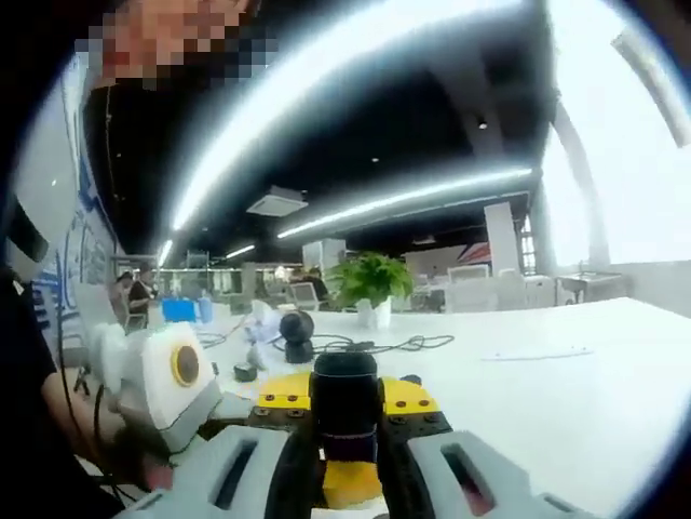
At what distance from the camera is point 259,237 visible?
200.64 inches

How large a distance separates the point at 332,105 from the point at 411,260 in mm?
3858

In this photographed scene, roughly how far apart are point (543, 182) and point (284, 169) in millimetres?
4268

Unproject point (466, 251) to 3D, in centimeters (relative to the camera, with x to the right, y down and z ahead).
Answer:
(245.3, -32.8, 465.1)

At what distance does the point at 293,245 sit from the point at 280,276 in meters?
0.793

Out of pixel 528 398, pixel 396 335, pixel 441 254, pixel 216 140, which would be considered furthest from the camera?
pixel 441 254

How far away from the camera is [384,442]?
6.1 cm

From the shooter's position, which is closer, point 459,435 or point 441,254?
point 459,435

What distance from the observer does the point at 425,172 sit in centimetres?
326.8

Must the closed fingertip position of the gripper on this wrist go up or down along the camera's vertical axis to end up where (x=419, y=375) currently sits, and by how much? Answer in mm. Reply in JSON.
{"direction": "down", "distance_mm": 169}

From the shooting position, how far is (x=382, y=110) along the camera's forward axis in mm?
1965

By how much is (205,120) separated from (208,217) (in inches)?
110.61

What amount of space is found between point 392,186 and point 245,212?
9.284 ft

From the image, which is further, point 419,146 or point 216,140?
point 419,146

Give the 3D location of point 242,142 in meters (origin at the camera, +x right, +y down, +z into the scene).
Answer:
(-1.266, -1.379, 2.041)

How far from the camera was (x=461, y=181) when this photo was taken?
330.0 cm

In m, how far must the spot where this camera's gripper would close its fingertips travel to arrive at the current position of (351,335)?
0.721

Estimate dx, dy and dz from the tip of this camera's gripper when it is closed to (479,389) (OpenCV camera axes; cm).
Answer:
(20.0, 15.6, 18.0)

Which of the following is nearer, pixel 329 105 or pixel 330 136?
pixel 329 105

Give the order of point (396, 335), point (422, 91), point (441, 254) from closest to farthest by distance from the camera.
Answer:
point (396, 335), point (422, 91), point (441, 254)

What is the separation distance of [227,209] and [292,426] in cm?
457.6

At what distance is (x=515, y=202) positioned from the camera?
4.044 meters

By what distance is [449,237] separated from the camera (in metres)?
4.807

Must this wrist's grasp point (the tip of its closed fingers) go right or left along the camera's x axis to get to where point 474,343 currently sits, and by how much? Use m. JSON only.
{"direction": "right", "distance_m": 0.321}

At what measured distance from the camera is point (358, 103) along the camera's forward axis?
72.39 inches

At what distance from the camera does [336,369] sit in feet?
0.308

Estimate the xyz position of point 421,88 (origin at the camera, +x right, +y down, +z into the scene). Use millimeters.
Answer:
(616, -1679, 1607)
